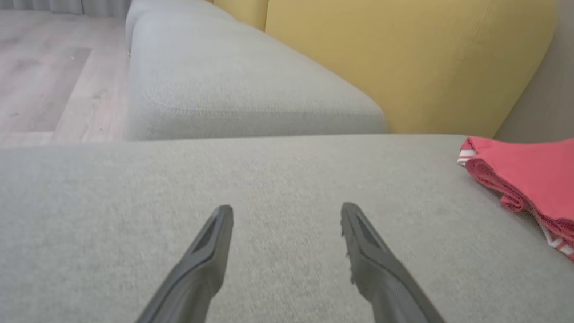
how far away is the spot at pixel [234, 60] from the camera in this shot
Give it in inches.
26.0 inches
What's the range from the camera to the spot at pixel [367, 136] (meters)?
0.413 meters
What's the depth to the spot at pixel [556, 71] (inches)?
25.6 inches
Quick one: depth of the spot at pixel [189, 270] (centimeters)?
7.2 centimeters
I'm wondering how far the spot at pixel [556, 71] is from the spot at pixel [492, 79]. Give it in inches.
6.8 inches
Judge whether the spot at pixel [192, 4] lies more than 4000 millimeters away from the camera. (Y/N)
N
